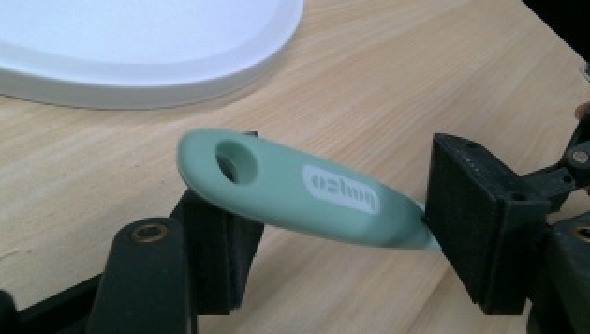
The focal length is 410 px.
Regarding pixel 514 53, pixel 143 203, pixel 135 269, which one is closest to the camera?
pixel 135 269

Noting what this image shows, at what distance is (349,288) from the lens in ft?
0.491

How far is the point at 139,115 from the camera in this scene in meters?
0.151

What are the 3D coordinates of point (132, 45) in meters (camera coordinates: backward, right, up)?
(-0.153, -0.060, 0.045)

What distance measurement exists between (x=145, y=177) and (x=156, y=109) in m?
0.030

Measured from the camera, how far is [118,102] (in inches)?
5.70

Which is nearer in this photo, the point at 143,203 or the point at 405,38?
the point at 143,203

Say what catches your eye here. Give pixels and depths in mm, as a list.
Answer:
- utensil (296,190): 83 mm

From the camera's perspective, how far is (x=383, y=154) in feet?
0.646

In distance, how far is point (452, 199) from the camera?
94 millimetres

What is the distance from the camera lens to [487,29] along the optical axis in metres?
0.345

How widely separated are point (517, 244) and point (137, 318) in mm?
68

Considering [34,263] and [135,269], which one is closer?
[135,269]

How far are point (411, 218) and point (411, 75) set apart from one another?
6.26 inches

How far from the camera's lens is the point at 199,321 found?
12.2cm

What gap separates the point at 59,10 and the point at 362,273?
146 mm

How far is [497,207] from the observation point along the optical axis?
0.076m

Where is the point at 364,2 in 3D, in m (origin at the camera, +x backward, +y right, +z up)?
(-0.271, 0.047, 0.111)
